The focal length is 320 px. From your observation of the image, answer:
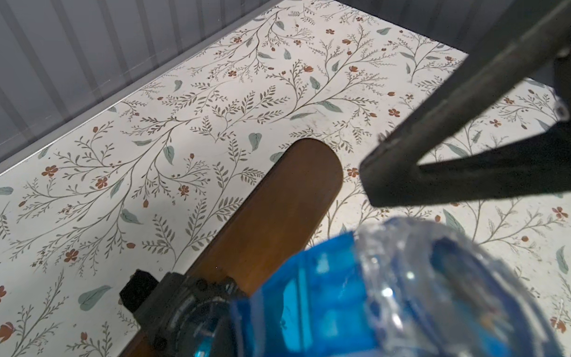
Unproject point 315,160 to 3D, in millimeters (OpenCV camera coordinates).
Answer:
(20, -13, 228)

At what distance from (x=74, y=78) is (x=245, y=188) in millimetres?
295

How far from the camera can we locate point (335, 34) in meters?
0.591

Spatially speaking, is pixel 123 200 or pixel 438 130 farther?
pixel 123 200

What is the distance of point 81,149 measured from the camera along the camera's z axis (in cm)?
39.1

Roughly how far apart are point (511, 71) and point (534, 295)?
0.364 m

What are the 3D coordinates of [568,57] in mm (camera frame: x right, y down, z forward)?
(58, -24, 74)

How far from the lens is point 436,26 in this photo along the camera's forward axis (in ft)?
2.115

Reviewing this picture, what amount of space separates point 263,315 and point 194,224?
0.292 metres

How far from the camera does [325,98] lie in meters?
0.490

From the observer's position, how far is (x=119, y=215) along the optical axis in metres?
0.348

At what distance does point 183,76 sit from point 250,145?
0.177 metres

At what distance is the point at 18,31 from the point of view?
323 millimetres

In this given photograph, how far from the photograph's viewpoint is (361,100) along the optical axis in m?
0.493

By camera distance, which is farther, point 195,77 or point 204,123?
point 195,77

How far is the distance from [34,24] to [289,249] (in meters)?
0.399

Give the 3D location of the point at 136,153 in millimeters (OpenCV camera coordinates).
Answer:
(-200, -31, 398)

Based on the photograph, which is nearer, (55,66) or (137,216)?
(137,216)

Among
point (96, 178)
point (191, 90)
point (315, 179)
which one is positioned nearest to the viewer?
point (315, 179)

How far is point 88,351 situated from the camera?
0.276 m

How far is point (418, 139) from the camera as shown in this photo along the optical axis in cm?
8.1

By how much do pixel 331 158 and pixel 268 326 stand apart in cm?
16.8

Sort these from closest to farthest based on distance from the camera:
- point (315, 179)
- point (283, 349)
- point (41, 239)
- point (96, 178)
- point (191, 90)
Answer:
point (283, 349)
point (315, 179)
point (41, 239)
point (96, 178)
point (191, 90)
